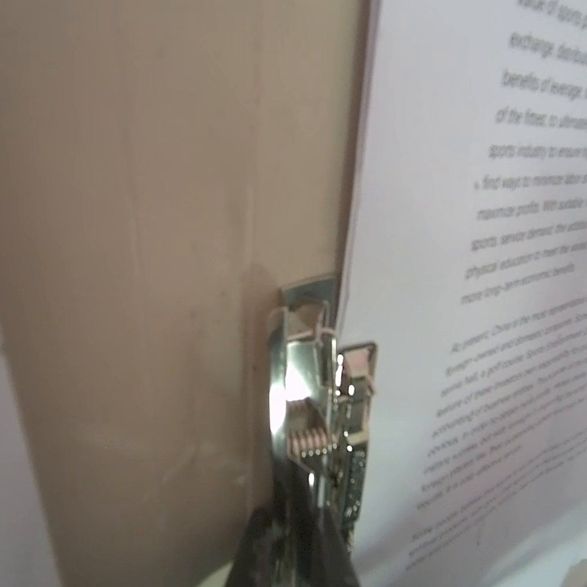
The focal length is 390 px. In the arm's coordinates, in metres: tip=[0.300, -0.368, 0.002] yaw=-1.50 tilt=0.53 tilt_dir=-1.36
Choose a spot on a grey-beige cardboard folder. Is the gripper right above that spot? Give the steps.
Grey-beige cardboard folder: at (134, 201)
Where the gripper would land: (285, 534)
Gap right in the image ≈ -0.025 m
Gap up in the image ≈ 0.076 m
Image right, in the arm's axes = (cos(yaw), sin(yaw)) = (cos(-1.50), sin(-1.50)) = (0.071, -0.997)
Image up, in the arm's axes = (-sin(yaw), cos(yaw)) = (0.997, 0.071)
Move = gap right · image right + gap up · image up = -0.025 · (0.071, -0.997) + 0.076 · (0.997, 0.071) = (0.074, 0.030) m
Target = tip + move = (0.300, -0.368) + (0.074, 0.030) = (0.374, -0.338) m
Length of the move = √(0.074² + 0.030²) = 0.080 m
Lined up (within 0.02 m)? 0.080 ≥ 0.02, so no
